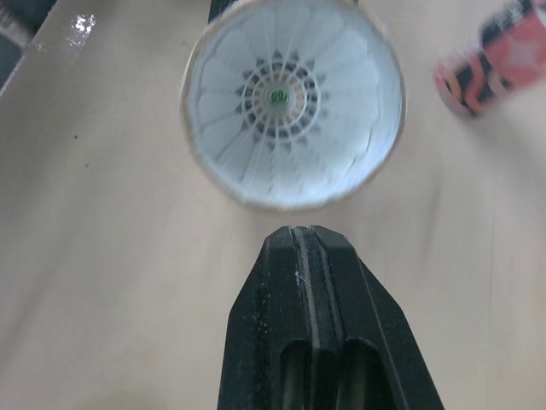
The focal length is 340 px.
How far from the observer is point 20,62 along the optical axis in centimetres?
19.2

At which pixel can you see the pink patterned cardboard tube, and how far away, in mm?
(499, 67), 264 mm

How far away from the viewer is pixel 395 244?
25.7cm

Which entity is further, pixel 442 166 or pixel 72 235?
pixel 442 166

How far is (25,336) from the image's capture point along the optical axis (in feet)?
0.548

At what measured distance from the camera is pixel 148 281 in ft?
0.632

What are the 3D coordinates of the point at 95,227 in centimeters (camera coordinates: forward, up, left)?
(19.0, -1.2, 10.2)

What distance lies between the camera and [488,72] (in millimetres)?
272

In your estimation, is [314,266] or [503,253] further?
[503,253]

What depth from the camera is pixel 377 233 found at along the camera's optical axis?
0.253m

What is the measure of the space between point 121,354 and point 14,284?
66 mm

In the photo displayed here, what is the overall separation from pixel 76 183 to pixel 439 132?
0.968ft

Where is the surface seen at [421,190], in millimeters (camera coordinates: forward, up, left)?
(280, 13, -125)

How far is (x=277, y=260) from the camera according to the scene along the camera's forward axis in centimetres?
7.0

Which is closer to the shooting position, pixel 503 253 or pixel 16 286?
pixel 16 286

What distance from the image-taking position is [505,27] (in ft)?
0.792

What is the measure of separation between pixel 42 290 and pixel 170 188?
0.087 metres

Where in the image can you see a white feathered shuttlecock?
(278, 96)

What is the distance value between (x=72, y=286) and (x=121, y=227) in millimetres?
40
